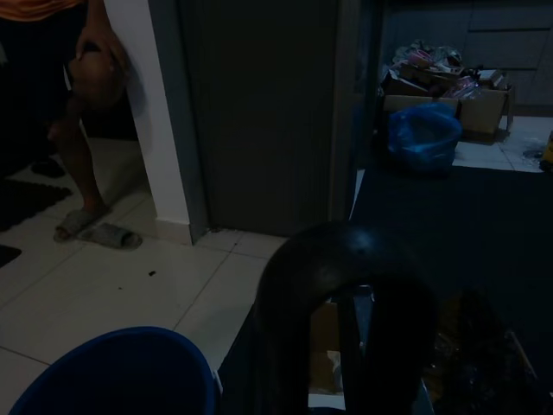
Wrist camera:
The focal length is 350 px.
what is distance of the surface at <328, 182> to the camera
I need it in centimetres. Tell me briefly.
Maybe 111.2 centimeters.
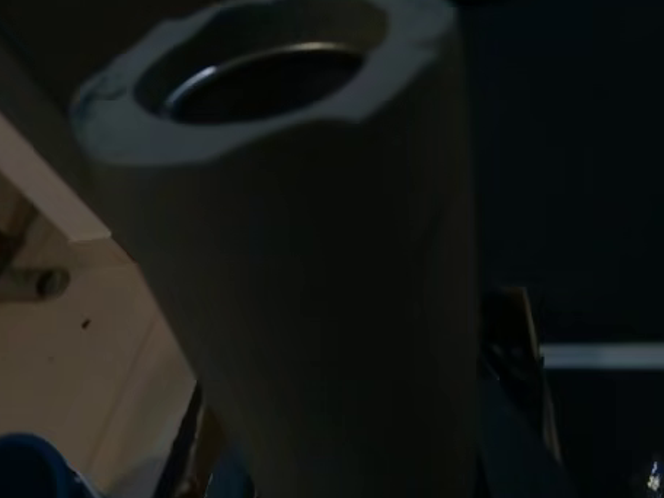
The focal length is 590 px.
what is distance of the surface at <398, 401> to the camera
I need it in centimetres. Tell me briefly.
Maybe 6.4 centimeters.
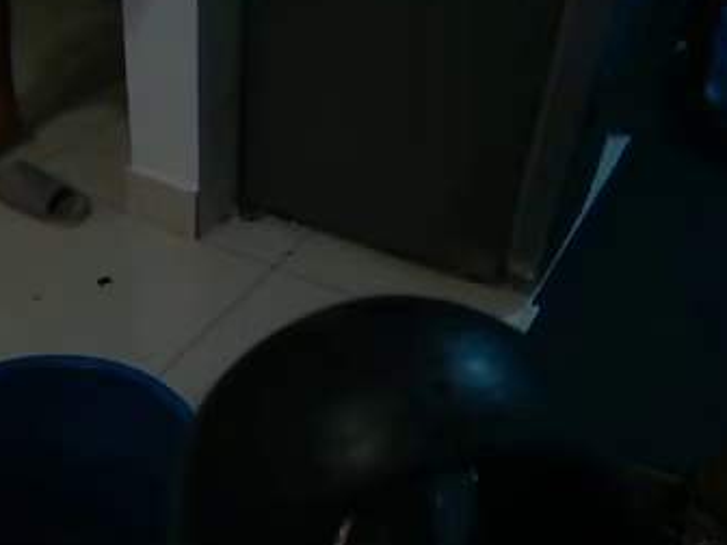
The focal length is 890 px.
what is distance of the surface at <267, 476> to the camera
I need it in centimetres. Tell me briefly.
Maybe 6.7 centimeters.
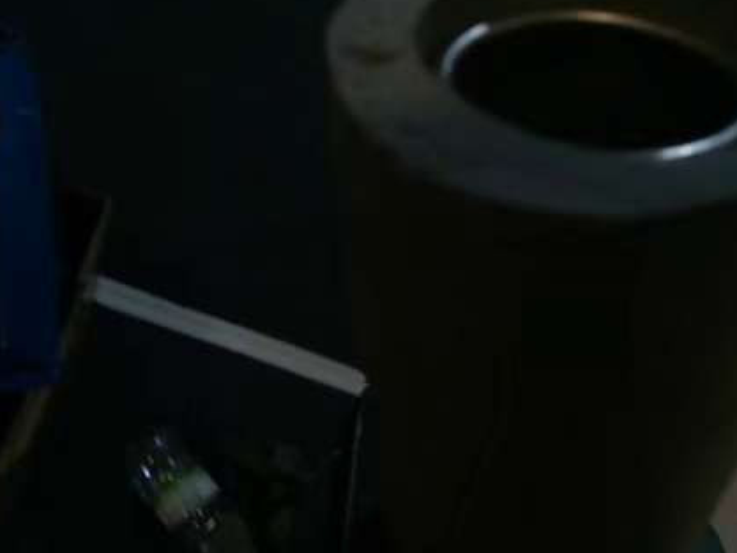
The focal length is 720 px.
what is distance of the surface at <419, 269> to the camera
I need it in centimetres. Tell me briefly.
Maybe 5.2 centimeters.
